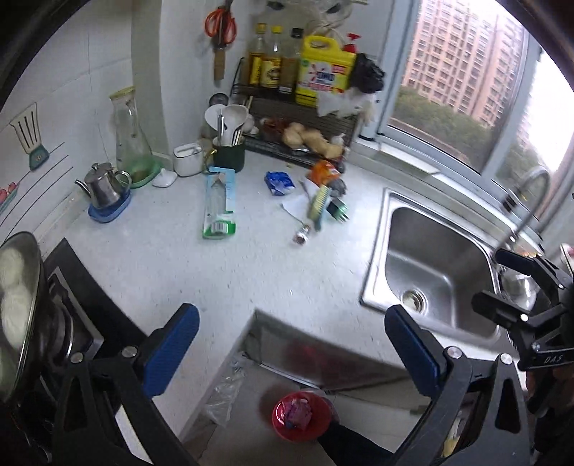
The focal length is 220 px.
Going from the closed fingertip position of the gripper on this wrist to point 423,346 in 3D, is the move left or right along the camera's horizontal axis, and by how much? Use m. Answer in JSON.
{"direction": "right", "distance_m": 0.054}

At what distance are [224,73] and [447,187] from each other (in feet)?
2.520

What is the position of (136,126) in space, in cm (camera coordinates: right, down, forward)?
(-37.2, -27.8, 38.0)

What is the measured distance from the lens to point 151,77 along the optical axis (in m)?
0.341

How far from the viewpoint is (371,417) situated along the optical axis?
0.763 meters

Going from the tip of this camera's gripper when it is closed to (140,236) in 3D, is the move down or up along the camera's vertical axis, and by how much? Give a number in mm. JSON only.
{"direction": "up", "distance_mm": 46}

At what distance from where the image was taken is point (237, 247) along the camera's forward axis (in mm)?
392

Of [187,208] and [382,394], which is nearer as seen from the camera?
[187,208]

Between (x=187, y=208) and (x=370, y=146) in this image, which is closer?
(x=187, y=208)

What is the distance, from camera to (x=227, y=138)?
0.491 metres

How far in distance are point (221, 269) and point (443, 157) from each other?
76.2cm

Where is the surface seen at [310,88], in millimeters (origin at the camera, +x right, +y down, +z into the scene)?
(51, -396, 468)

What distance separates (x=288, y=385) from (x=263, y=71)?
1218mm

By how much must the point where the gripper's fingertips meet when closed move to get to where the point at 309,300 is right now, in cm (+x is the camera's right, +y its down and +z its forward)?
(3.0, 6.0, 21.1)

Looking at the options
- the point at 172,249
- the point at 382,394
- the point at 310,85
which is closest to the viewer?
the point at 172,249

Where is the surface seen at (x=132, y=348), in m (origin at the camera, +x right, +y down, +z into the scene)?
(-0.063, 0.043, 0.063)

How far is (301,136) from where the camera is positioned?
1.791ft

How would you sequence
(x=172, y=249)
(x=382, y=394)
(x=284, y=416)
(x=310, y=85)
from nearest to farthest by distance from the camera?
(x=172, y=249) < (x=310, y=85) < (x=382, y=394) < (x=284, y=416)

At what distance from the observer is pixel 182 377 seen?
0.234m

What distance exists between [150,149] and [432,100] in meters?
0.861

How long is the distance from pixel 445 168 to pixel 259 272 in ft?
2.284

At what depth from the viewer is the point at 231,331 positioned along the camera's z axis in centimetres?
29.3

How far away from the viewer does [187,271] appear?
34.5cm

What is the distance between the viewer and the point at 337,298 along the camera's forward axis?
34.9cm

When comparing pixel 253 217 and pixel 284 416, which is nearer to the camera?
pixel 253 217

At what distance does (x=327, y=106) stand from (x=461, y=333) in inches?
22.89

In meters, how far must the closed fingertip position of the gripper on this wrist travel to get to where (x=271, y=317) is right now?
0.208
